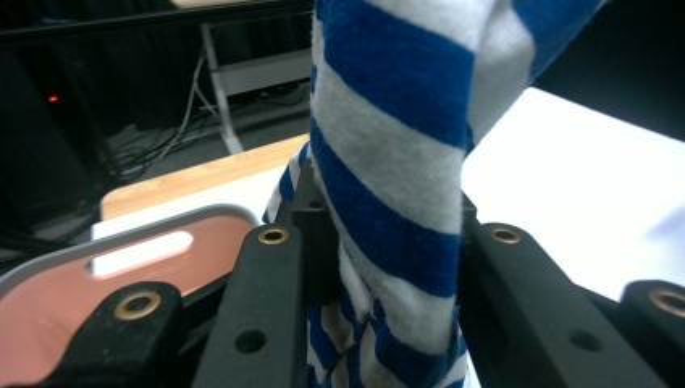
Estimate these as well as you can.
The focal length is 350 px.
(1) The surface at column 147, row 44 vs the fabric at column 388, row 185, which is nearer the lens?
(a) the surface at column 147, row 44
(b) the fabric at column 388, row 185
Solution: b
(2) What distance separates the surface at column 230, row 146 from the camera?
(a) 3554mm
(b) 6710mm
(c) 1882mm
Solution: c
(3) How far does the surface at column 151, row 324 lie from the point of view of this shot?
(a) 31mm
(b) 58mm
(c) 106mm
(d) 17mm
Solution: b
